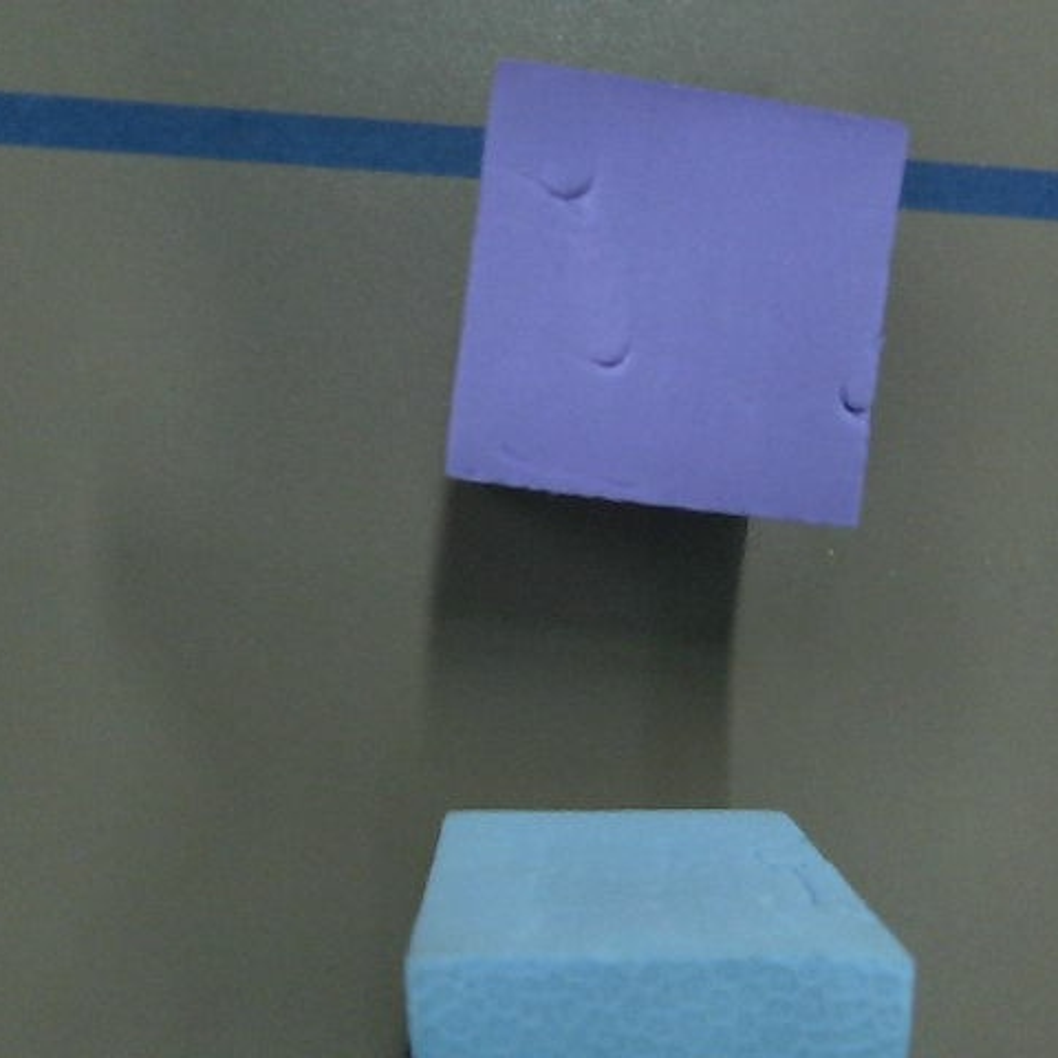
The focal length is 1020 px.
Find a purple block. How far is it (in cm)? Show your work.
Position in the image: (679, 281)
Opposite edges: (650, 504), (702, 91)
Size in the image = sqrt((702 - 650)^2 + (504 - 91)^2) = 416 px
Real size ≈ 6.0 cm
Distance from the camera = focal length * real size / size in the image = 1020 * 6.0 / 416 = 14.7 cm
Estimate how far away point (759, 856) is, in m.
0.147
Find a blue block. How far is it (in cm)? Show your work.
Position in the image: (578, 935)
Opposite edges: (413, 934), (891, 934)
Size in the image = 891 - 413 = 478 px
Real size ≈ 5.8 cm
Distance from the camera = focal length * real size / size in the image = 1020 * 5.8 / 478 = 12.4 cm
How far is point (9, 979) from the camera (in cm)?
20.2
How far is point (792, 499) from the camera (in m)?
0.149
